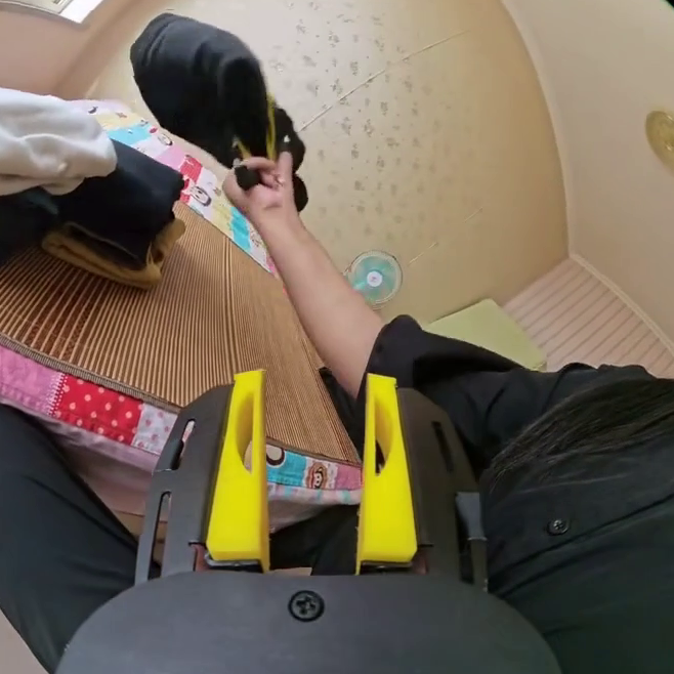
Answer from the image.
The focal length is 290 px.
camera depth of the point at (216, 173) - 5.1 ft
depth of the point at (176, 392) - 1.4 ft
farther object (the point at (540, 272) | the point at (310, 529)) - The point at (540, 272)
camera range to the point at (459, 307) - 10.0 ft
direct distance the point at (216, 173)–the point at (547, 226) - 10.6 ft
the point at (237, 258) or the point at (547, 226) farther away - The point at (547, 226)
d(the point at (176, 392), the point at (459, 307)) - 10.2 ft
